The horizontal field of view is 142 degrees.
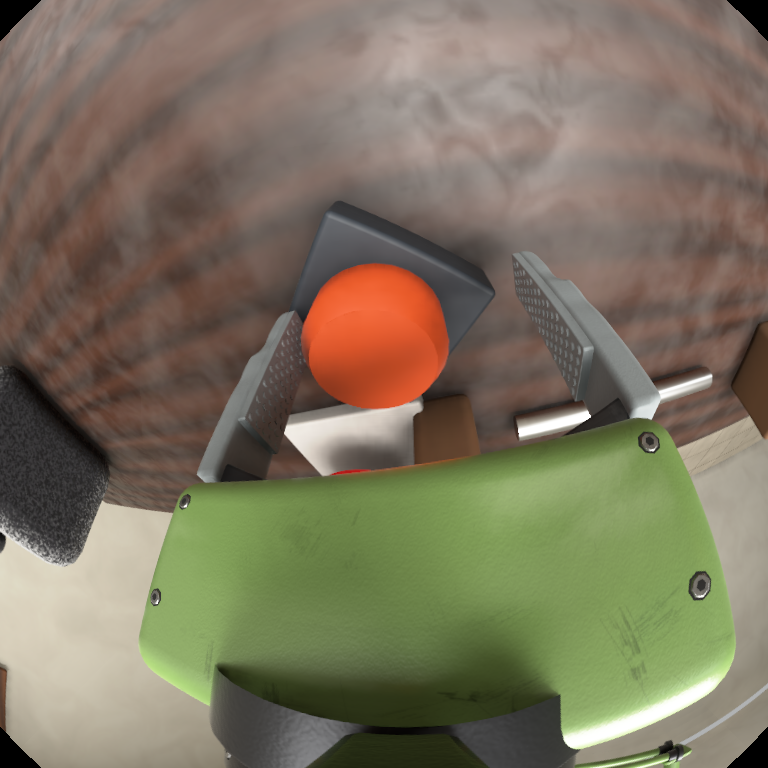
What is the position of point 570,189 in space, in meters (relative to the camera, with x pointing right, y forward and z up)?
(0.099, 0.122, 0.104)

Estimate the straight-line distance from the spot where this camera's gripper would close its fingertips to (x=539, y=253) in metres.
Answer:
0.087

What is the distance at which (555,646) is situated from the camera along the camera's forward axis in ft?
0.077

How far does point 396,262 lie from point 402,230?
23 mm

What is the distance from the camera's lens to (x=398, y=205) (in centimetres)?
13.9

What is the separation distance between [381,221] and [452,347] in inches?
2.98

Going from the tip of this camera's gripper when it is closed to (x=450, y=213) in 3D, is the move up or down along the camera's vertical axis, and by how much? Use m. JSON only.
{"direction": "up", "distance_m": 0.048}

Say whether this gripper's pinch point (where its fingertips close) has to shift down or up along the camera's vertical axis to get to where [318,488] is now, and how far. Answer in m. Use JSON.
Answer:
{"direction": "down", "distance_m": 0.058}

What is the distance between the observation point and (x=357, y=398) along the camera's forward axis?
0.148 metres

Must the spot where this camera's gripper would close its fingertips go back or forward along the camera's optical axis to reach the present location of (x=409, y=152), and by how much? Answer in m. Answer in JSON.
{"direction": "back", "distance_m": 0.021}

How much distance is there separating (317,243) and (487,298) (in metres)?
0.084

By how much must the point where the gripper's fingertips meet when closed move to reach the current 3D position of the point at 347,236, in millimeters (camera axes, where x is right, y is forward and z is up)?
(-25, -17, 25)

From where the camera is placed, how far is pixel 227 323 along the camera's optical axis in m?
0.192

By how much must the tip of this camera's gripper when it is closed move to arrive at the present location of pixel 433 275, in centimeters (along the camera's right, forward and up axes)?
(1.3, -0.5, 1.0)

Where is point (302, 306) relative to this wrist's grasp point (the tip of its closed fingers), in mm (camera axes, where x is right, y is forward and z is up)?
(-51, 9, 0)

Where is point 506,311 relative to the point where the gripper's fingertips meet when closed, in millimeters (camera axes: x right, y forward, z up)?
(67, 39, 6)

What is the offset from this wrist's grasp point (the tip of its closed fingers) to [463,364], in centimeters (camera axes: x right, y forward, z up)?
(4.6, 7.0, -2.6)

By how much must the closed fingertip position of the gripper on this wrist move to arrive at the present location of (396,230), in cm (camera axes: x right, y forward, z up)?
(-0.4, -0.5, 3.4)

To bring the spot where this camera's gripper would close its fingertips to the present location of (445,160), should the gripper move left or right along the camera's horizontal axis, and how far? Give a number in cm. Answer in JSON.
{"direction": "right", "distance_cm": 2.0}

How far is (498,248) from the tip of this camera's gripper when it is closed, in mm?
65
